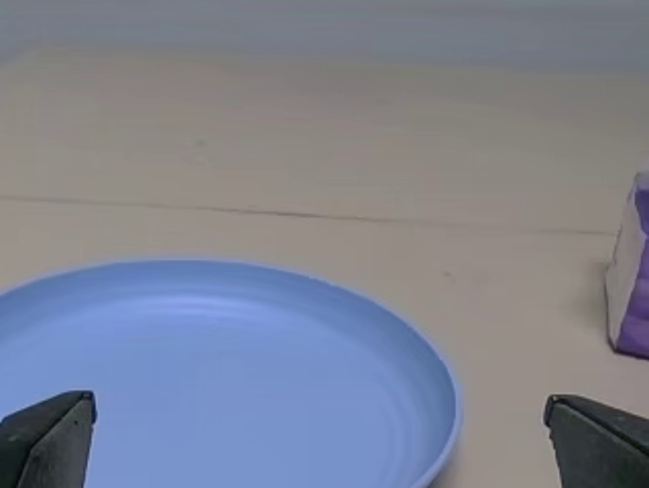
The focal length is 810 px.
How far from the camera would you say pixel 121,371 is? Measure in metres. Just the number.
0.300
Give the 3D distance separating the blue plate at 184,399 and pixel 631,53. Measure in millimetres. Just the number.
1210
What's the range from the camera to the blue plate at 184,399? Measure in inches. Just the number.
11.3
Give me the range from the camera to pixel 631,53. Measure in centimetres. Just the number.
132.3
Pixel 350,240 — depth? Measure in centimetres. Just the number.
46.7
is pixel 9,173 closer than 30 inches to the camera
Yes
